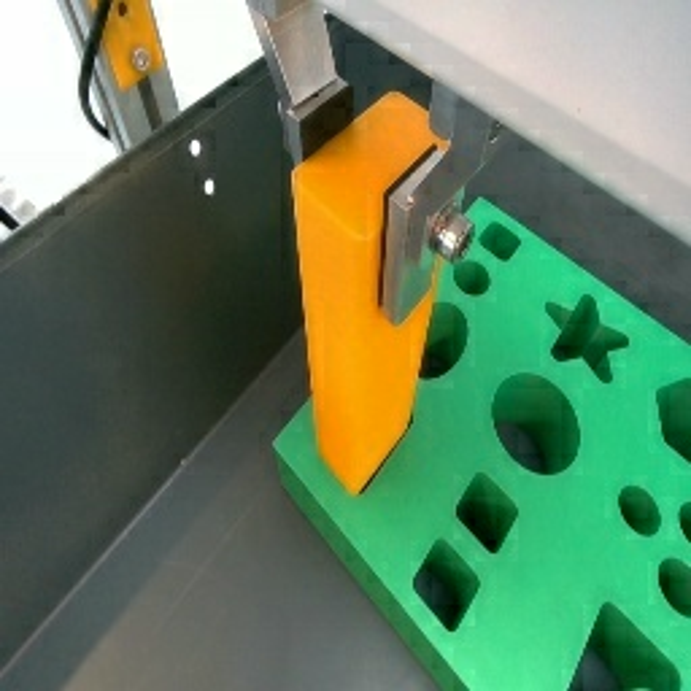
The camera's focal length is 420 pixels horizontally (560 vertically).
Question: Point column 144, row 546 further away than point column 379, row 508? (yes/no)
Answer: yes

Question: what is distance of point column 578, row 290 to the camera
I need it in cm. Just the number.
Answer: 30.3

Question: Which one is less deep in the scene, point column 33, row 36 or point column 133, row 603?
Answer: point column 133, row 603

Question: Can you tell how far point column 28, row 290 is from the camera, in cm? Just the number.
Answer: 20.1

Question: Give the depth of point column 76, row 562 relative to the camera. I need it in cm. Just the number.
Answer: 25.8

